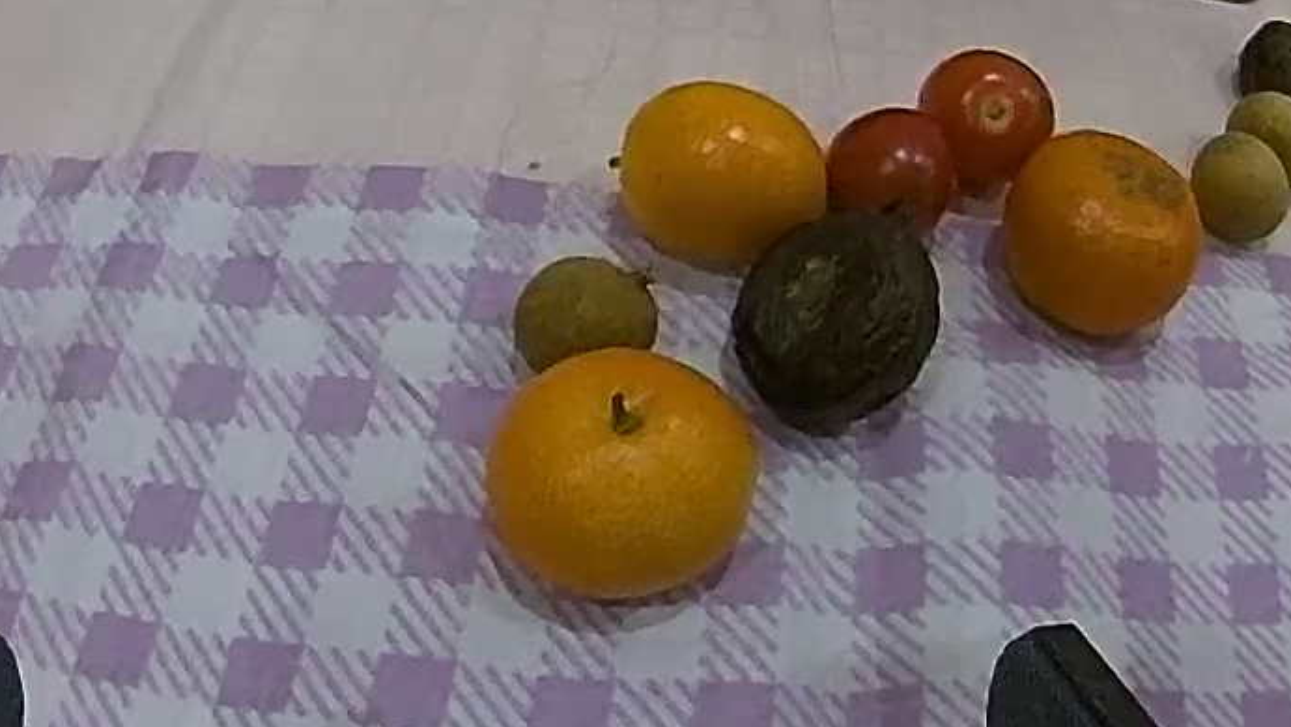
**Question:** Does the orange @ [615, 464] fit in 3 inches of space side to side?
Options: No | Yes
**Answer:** Yes

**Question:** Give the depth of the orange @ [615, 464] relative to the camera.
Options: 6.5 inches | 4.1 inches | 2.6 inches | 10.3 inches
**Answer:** 6.5 inches

